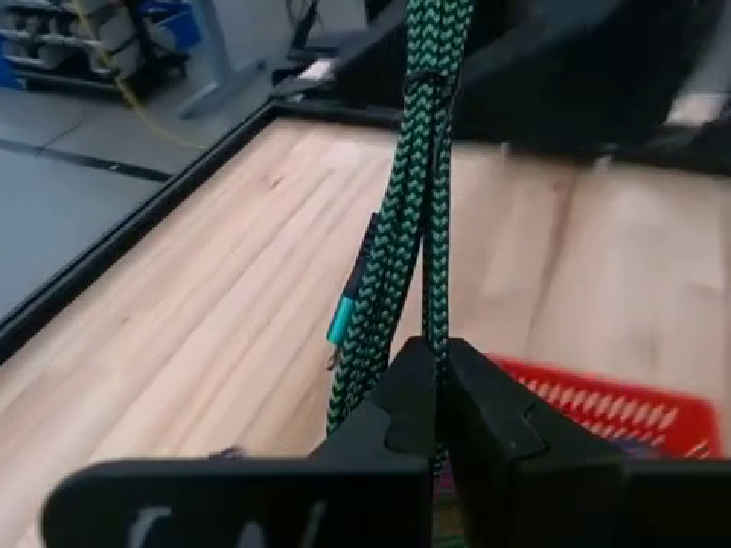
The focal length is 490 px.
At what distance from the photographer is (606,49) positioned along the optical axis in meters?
0.128

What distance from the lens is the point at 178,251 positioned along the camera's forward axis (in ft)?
1.616

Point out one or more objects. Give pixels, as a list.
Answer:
- green braided USB cable (414,183)
- teal plug (341,321)

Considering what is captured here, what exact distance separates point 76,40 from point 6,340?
2958 millimetres

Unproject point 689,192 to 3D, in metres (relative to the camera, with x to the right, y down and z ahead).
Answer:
(0.320, -0.081, 0.467)

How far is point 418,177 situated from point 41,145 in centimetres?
316.5

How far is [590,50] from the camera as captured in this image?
0.413 ft

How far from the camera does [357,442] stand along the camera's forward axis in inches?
2.48

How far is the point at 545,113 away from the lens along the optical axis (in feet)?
0.433

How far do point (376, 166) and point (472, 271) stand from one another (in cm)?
19.9

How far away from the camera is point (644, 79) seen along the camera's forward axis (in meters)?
0.133

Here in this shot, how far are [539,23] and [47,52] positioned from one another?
11.930 ft

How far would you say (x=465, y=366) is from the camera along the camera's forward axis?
8.8 centimetres

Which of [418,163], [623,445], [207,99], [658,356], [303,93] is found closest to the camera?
[418,163]

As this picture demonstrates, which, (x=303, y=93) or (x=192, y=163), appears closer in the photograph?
(x=192, y=163)

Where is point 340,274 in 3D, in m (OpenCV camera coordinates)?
(-0.022, 0.001, 0.443)

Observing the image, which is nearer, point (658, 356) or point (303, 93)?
point (658, 356)

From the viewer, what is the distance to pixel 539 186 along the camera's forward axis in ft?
1.646
